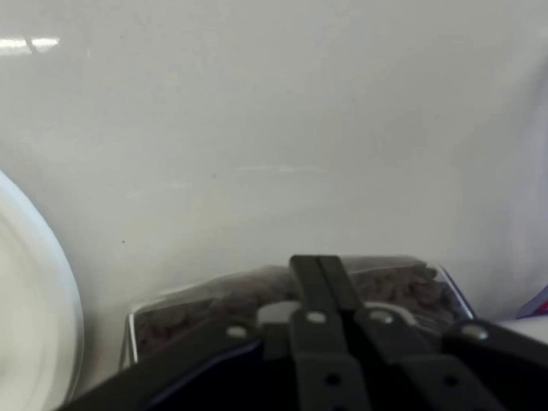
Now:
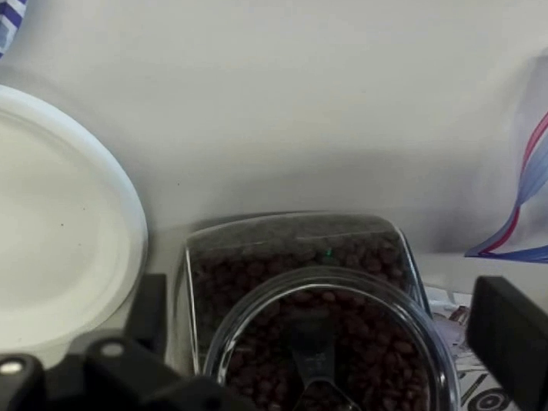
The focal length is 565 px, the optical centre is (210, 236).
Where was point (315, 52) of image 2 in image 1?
[286, 47]
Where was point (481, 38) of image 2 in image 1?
[491, 21]
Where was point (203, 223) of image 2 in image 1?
[162, 298]
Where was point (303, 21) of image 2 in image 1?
[267, 5]
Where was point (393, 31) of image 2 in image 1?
[382, 15]
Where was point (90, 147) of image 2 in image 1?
out of view
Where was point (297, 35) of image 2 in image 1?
[261, 23]
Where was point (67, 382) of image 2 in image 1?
on the gripper
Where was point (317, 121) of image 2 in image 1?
[299, 143]
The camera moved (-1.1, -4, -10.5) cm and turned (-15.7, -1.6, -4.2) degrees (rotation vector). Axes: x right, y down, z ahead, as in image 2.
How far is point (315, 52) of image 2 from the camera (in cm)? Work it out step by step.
Match in image 1: (286, 47)
Lens distortion: small
Corrected for the turn = (286, 47) rotated by (15.7, 1.6, 4.2) degrees = (336, -141)
Disparity in y = -141 - 52 = -193 px
Pixels from centre = -141 - 236 = -377 px
Depth = (focal length * move down - pixels from centre * move ahead) / disparity = (565 * (-4) - (-377) * (-10.5)) / (-193) = (-2260 - 3958.5) / (-193) = -6218.5 / (-193) = 32.2 cm
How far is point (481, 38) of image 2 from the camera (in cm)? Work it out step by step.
Match in image 1: (491, 21)
Lens distortion: small
Corrected for the turn = (491, 21) rotated by (15.7, 1.6, 4.2) degrees = (582, -161)
Disparity in y = -161 - 38 = -199 px
Pixels from centre = -161 - 236 = -397 px
Depth = (focal length * move down - pixels from centre * move ahead) / disparity = (565 * (-4) - (-397) * (-10.5)) / (-199) = (-2260 - 4168.5) / (-199) = -6428.5 / (-199) = 32.3 cm
